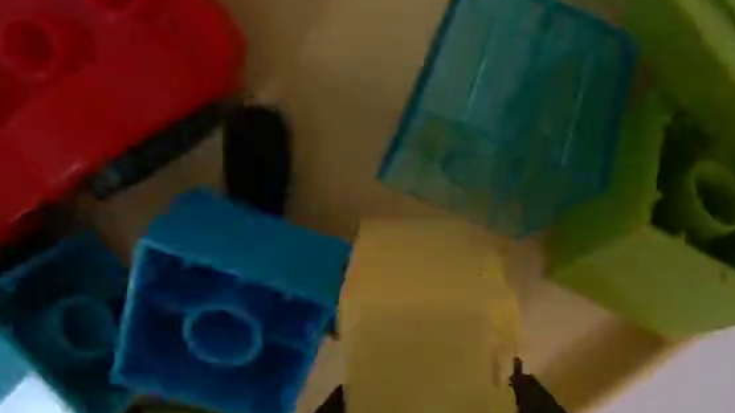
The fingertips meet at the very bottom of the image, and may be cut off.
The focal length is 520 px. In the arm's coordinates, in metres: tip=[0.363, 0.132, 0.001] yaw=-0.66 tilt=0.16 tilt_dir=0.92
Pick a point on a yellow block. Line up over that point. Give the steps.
Yellow block: pixel (432, 340)
Going straight down, the gripper lands at: (437, 407)
Offset right in the picture ≈ -0.001 m
Offset up in the picture ≈ 0.026 m
Picture right, in the arm's axes = (cos(yaw), sin(yaw)) = (cos(-0.66), sin(-0.66)) = (0.790, -0.613)
Picture up, in the arm's axes = (-sin(yaw), cos(yaw)) = (0.613, 0.790)
Move = offset right * picture right + offset up * picture up = -0.001 * (0.790, -0.613) + 0.026 * (0.613, 0.790) = (0.015, 0.021) m
Target = tip + move = (0.363, 0.132) + (0.015, 0.021) = (0.378, 0.153) m
Distance to move = sqrt(0.015^2 + 0.021^2) = 0.026 m
Lined up already (within 0.02 m)? 0.026 >= 0.02, so no
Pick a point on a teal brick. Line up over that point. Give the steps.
Teal brick: pixel (509, 95)
Going straight down, the gripper lands at: (437, 407)
Offset right in the picture ≈ 0.011 m
Offset up in the picture ≈ 0.056 m
Picture right, in the arm's axes = (cos(yaw), sin(yaw)) = (cos(-0.66), sin(-0.66)) = (0.790, -0.613)
Picture up, in the arm's axes = (-sin(yaw), cos(yaw)) = (0.613, 0.790)
Move = offset right * picture right + offset up * picture up = 0.011 * (0.790, -0.613) + 0.056 * (0.613, 0.790) = (0.043, 0.037) m
Target = tip + move = (0.363, 0.132) + (0.043, 0.037) = (0.406, 0.169) m
Distance to move = sqrt(0.043^2 + 0.037^2) = 0.057 m
Lined up already (within 0.02 m)? 0.057 >= 0.02, so no
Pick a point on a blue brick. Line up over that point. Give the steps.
Blue brick: pixel (225, 306)
Going straight down, the gripper lands at: (437, 407)
Offset right in the picture ≈ -0.036 m
Offset up in the picture ≈ 0.022 m
Picture right, in the arm's axes = (cos(yaw), sin(yaw)) = (cos(-0.66), sin(-0.66)) = (0.790, -0.613)
Picture up, in the arm's axes = (-sin(yaw), cos(yaw)) = (0.613, 0.790)
Move = offset right * picture right + offset up * picture up = -0.036 * (0.790, -0.613) + 0.022 * (0.613, 0.790) = (-0.015, 0.039) m
Target = tip + move = (0.363, 0.132) + (-0.015, 0.039) = (0.348, 0.171) m
Distance to move = sqrt((-0.015)^2 + 0.039^2) = 0.042 m
Lined up already (within 0.02 m)? 0.042 >= 0.02, so no
